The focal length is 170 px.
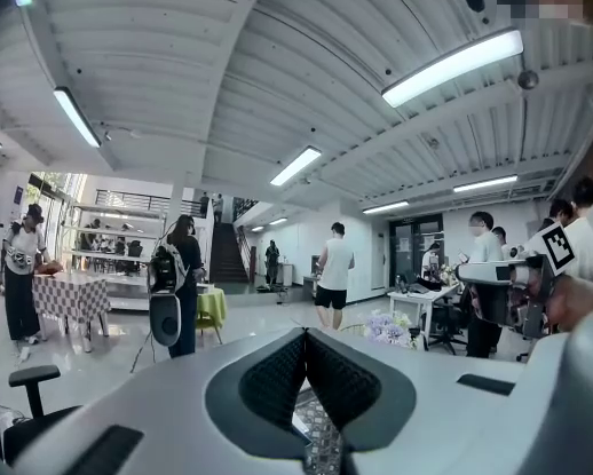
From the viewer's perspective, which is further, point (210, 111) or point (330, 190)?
point (330, 190)

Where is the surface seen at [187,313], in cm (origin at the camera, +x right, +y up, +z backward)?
(-101.0, -68.4, -137.6)

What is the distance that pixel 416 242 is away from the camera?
4442 mm

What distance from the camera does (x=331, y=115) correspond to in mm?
1727

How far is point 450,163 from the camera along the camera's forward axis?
2.165m

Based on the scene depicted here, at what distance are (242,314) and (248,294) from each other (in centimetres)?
64.5

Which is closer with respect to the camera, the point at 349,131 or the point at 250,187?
the point at 349,131

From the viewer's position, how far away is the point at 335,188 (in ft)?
11.234

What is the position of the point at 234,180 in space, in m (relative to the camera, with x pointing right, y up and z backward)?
(-1.336, 1.221, -3.518)

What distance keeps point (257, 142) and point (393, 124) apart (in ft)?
5.992

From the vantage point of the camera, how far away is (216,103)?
155.7 centimetres

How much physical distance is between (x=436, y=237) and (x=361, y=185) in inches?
110.51

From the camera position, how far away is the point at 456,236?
11.740 feet

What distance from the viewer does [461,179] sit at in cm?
239.0

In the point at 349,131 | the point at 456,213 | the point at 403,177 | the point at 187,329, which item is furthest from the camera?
the point at 456,213

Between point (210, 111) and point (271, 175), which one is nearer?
point (210, 111)

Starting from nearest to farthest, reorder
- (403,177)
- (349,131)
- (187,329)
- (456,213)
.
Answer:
(187,329), (349,131), (403,177), (456,213)

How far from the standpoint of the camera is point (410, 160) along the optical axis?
2.367 metres

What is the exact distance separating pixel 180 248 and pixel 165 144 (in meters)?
1.872

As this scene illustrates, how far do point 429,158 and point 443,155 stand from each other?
22.8 cm

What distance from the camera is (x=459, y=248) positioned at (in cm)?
347.0

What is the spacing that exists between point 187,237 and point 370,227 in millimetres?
4523

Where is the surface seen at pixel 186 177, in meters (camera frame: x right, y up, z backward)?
(-2.250, 1.211, -3.131)
